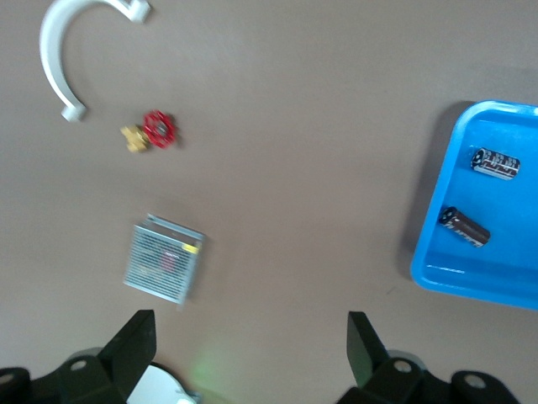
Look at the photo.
[request] How much distance separates the camera from the silver grille box at [164, 261], in metres? Round it.
[reply] 0.50
[request] The capacitors at [464, 226] within 0.6 metres of the fingers' ends?
[reply] yes
[request] What's the lateral misalignment of the silver grille box at [164, 261] relative to the jaws, in metres? Round it. Use signs: + is right.
[reply] -0.16
